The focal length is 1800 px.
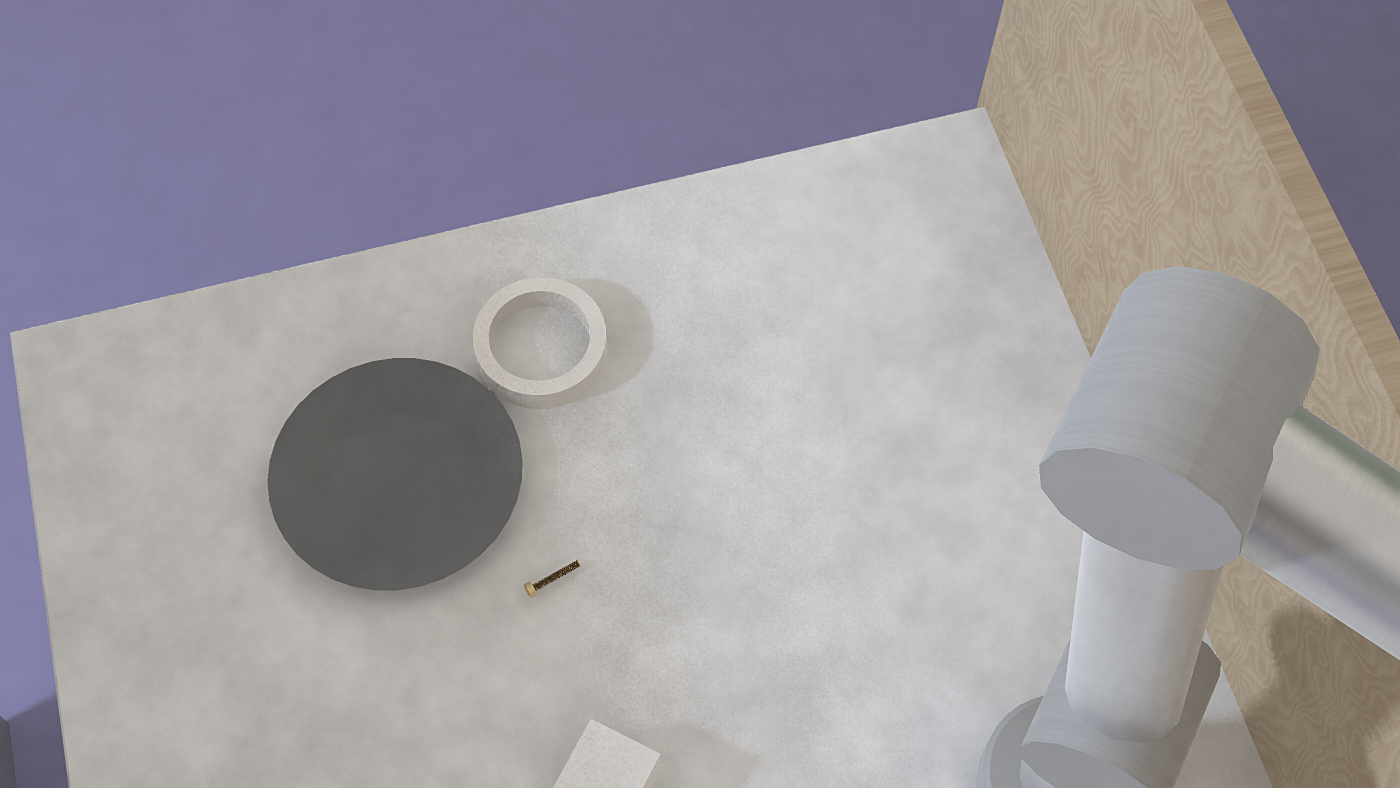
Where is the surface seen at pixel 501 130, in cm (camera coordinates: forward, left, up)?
(247.4, 27.3, 36.2)

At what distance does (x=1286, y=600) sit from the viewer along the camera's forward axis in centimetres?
113.2

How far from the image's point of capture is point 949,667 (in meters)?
1.261

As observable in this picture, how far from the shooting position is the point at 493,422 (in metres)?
1.324

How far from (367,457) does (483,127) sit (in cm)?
122.7

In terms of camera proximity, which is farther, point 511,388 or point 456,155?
point 456,155

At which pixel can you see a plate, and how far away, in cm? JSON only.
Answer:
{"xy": [395, 474], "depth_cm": 131.7}

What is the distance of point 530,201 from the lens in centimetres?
242.4

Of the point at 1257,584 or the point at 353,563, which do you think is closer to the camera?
the point at 1257,584

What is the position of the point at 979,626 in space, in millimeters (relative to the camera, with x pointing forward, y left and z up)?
(1275, -198, -165)

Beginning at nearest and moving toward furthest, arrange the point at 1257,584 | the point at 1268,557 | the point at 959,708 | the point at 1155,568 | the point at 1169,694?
the point at 1268,557 < the point at 1155,568 < the point at 1169,694 < the point at 1257,584 < the point at 959,708

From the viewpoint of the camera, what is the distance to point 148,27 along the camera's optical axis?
8.347ft

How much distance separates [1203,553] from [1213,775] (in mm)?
545

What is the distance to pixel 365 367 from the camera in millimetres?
1340

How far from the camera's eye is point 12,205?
7.914 ft

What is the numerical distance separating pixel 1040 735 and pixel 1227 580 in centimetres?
25.9

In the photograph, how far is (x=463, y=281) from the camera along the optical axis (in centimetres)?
139.3

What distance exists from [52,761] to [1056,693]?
143.7 cm
